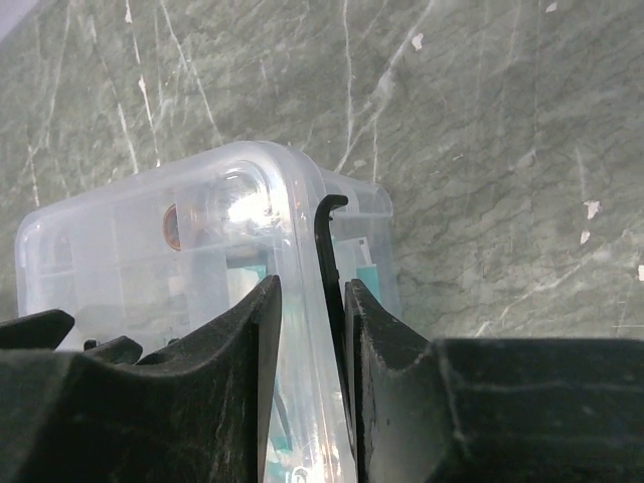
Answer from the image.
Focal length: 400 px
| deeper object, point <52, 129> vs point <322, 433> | Point <52, 129>. |
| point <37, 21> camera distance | 47.0 cm. |
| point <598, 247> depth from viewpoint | 21.3 cm. |
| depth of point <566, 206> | 22.0 cm. |
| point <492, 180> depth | 23.7 cm. |
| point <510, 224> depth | 23.3 cm. |
